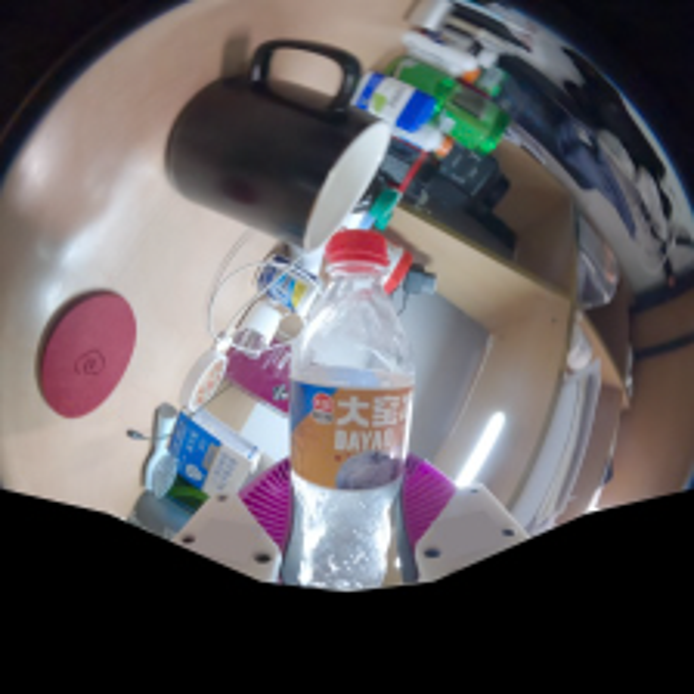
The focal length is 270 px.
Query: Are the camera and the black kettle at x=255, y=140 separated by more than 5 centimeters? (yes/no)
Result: yes
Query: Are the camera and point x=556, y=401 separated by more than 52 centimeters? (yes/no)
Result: no
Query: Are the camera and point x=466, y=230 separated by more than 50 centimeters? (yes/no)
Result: yes
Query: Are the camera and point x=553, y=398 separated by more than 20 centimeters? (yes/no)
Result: yes
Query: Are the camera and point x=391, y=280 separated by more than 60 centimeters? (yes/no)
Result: no
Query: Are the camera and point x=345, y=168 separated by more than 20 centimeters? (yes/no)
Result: no
